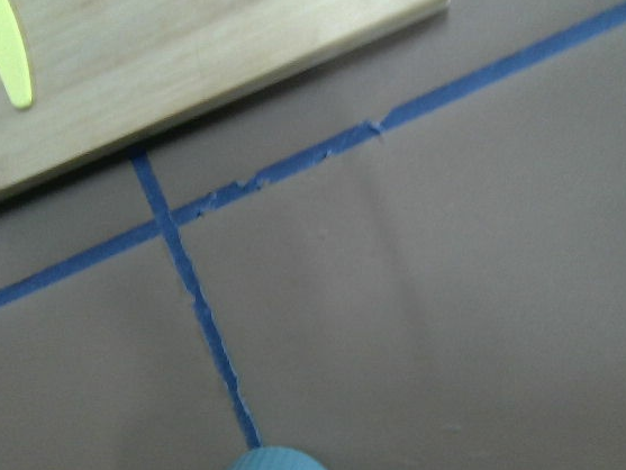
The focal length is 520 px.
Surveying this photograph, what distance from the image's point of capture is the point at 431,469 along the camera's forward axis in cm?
28.4

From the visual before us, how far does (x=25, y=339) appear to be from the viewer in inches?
11.99

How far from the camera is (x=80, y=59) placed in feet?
0.919

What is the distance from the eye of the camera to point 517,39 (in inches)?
10.73

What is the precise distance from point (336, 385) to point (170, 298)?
4.18 inches

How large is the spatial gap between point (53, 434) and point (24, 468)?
0.098 ft

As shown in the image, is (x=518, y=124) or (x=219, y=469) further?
(x=219, y=469)

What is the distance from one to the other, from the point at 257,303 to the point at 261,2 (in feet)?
0.522

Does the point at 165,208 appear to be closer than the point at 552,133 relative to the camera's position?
No

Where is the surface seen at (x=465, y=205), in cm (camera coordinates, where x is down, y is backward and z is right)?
(-1.6, -27.8, 8.1)

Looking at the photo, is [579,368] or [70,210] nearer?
[579,368]

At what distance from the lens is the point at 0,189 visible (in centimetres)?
28.8

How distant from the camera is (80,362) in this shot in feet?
0.990

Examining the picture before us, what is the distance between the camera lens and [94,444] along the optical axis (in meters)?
0.303

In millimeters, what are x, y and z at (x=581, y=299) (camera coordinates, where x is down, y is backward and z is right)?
(34, -273, 140)

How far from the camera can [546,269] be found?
27.5 centimetres

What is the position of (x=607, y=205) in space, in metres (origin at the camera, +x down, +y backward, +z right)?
(-0.015, -0.271, 0.151)

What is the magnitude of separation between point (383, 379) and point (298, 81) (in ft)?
0.556

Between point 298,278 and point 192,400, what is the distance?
0.094m

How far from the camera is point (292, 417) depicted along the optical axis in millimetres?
291

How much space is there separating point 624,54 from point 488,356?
6.68 inches
